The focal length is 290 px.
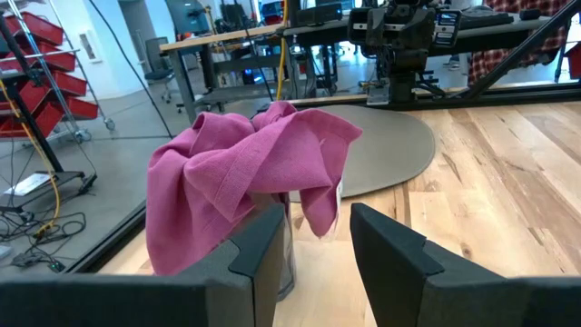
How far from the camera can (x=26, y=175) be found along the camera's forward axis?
275.8cm

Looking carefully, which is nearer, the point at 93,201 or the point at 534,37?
the point at 534,37

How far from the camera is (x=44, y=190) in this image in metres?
2.495

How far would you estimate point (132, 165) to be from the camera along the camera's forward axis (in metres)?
2.862

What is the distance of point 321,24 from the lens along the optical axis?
3.363 feet

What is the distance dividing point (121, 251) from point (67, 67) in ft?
13.550

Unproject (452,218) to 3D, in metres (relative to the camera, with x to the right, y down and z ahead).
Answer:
(0.178, 0.058, 0.325)

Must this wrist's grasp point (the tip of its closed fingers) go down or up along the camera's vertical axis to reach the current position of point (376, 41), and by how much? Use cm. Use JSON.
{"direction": "up", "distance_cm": 22.4}

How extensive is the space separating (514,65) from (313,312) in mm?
612

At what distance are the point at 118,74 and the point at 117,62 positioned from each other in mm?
183

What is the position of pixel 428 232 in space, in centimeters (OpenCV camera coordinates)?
(14.4, 7.1, 31.2)

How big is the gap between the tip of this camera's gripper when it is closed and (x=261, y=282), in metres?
0.049

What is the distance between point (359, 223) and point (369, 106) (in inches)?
25.47

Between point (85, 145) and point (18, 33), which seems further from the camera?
point (85, 145)

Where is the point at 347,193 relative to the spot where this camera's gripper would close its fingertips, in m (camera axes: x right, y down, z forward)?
(0.064, 0.017, 0.291)

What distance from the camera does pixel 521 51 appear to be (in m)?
0.554

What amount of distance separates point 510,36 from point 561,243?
0.810 m

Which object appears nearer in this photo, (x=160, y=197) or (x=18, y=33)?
(x=160, y=197)

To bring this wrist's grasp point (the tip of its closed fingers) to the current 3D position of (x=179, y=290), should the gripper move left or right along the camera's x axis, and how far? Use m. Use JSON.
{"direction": "left", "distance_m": 0.023}

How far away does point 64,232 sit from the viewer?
6.612 ft

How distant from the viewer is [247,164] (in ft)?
0.605

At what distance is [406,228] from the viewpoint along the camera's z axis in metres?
0.084

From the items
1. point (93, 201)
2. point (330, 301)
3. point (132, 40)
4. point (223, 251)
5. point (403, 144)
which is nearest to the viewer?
point (223, 251)

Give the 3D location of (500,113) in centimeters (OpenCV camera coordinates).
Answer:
(39.2, -10.1, 54.8)

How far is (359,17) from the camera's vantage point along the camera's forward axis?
52.6 cm

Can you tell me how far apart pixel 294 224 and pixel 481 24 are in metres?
0.846

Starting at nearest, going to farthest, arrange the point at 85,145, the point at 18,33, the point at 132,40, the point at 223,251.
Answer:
1. the point at 223,251
2. the point at 18,33
3. the point at 85,145
4. the point at 132,40
